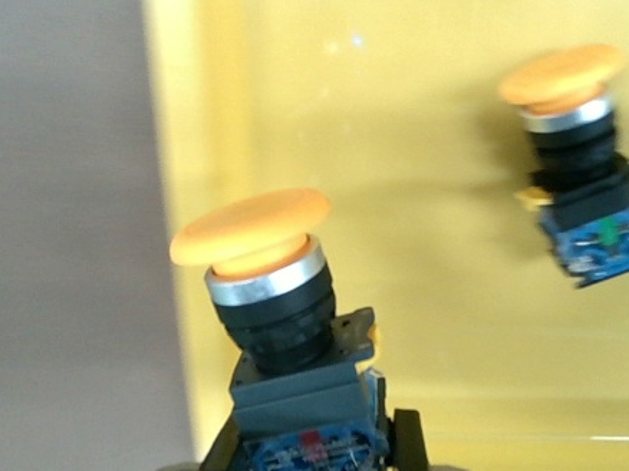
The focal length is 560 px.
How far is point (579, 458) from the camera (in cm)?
26.0
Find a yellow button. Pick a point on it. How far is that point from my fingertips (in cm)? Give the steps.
Where the fingertips would meet: pixel (328, 442), depth ≈ 16.4 cm
Yellow button: pixel (560, 81), depth ≈ 17.8 cm
Ahead = object depth - fingertip depth = 17.8 - 16.4 = 1.4 cm
Right of the fingertips ≈ 7.3 cm
Down from the fingertips ≈ -11.1 cm
Distance = √(ahead² + right² + down²) = √(1.4² + 7.3² + (-11.1)²) = 13.4 cm
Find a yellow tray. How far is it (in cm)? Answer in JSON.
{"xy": [338, 36], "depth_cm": 19.7}
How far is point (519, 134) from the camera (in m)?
0.21
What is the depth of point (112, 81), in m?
0.20
